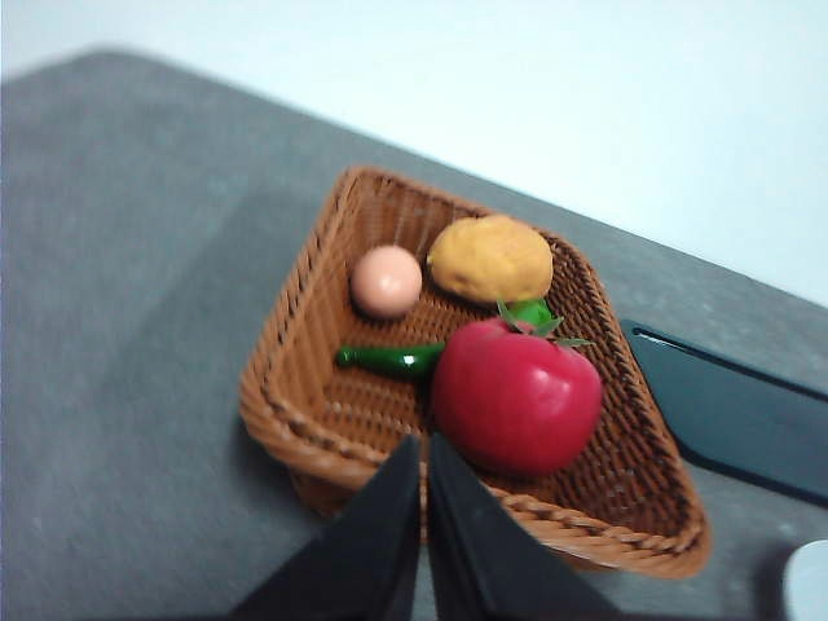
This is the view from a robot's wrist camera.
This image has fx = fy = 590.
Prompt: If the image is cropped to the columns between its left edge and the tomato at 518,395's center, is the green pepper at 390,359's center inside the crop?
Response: yes

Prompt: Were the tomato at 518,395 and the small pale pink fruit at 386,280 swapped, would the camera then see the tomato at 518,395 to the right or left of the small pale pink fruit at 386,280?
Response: left

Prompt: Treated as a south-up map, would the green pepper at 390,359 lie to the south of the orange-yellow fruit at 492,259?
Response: no

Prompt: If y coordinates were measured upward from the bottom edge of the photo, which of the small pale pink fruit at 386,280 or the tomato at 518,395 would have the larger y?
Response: the small pale pink fruit

